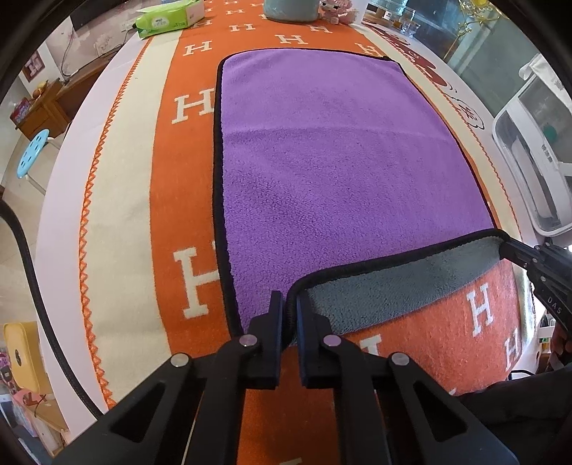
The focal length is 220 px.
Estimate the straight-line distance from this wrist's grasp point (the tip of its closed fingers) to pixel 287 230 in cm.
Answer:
4.6

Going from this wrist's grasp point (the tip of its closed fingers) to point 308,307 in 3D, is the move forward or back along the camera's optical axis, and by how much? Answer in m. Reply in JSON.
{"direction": "back", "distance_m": 0.033}

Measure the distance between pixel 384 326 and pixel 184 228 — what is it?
0.157m

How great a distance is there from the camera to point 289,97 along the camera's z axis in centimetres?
18.4

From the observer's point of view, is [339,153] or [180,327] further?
[339,153]

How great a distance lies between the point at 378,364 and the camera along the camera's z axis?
63 mm

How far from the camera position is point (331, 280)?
12.1 centimetres

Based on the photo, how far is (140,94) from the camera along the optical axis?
18.3 centimetres

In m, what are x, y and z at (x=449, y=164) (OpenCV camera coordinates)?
(0.189, -0.089, 0.187)

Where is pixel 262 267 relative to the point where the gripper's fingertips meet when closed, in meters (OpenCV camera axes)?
(-0.014, -0.019, 0.006)

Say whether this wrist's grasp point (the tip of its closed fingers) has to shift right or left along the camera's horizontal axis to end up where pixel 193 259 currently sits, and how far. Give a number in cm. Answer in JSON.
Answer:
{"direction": "left", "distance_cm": 6.1}

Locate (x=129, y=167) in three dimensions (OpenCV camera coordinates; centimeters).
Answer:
(-14.0, -6.7, 15.3)

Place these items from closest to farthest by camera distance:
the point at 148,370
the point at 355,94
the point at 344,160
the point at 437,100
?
the point at 148,370
the point at 344,160
the point at 355,94
the point at 437,100

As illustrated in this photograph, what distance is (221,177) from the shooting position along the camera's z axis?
0.153 metres

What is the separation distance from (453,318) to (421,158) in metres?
0.157

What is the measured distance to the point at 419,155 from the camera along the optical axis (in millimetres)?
183

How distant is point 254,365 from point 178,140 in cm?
18.5

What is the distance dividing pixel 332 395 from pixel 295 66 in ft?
1.078

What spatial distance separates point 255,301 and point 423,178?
0.603 ft

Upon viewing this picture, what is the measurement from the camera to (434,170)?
0.589 feet

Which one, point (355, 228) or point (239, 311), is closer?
point (239, 311)

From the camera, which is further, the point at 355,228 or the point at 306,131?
the point at 306,131

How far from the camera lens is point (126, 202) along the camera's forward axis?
144 millimetres

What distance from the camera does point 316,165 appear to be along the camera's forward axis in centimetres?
16.3

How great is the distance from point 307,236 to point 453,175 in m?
0.191

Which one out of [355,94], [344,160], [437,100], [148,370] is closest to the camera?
[148,370]

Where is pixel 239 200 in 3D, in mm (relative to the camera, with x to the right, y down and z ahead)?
(-31, -29, 148)
